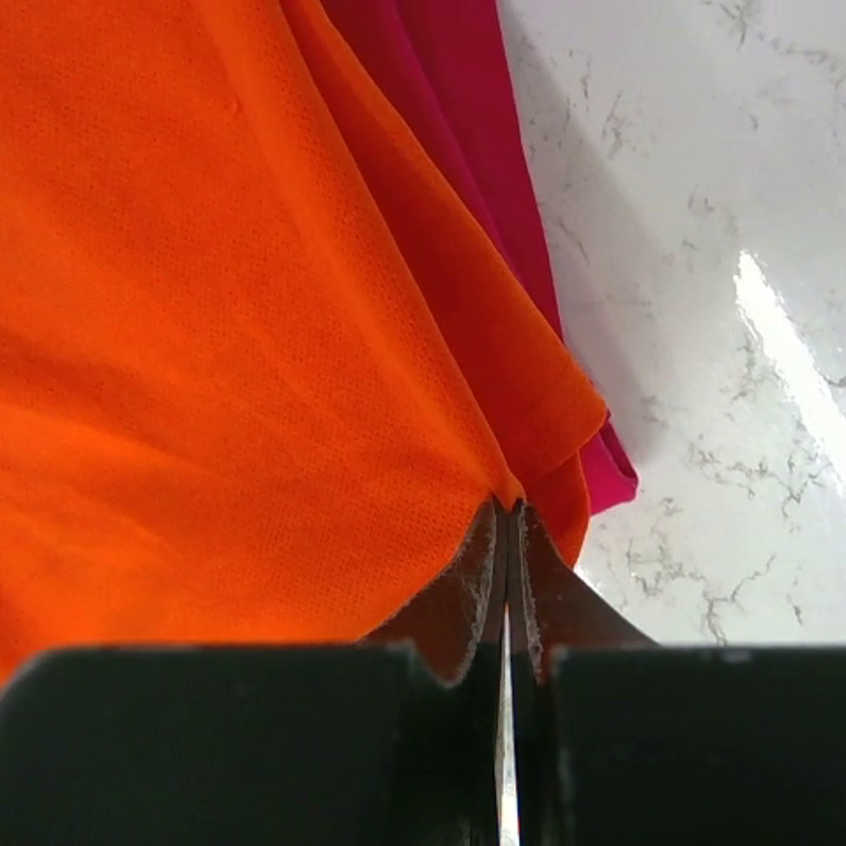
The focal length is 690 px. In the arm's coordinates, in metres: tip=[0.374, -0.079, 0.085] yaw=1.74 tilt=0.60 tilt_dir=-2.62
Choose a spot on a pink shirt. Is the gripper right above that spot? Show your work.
Pink shirt: at (486, 142)
Where the gripper would land: (564, 424)
Error right in the image ≈ -0.020 m
Error up in the image ≈ 0.083 m
Image right, in the arm's axes = (cos(yaw), sin(yaw)) = (cos(1.74), sin(1.74)) = (-0.168, 0.986)
Image up, in the arm's axes = (-sin(yaw), cos(yaw)) = (-0.986, -0.168)
Move = error right × image right + error up × image up = -0.020 × (-0.168, 0.986) + 0.083 × (-0.986, -0.168) = (-0.078, -0.034) m
Goal = tip + move = (0.374, -0.079) + (-0.078, -0.034) = (0.296, -0.113) m
Length of the move = √((-0.078)² + (-0.034)²) = 0.085 m
Lined up (within 0.02 m)? 0.085 ≥ 0.02, so no
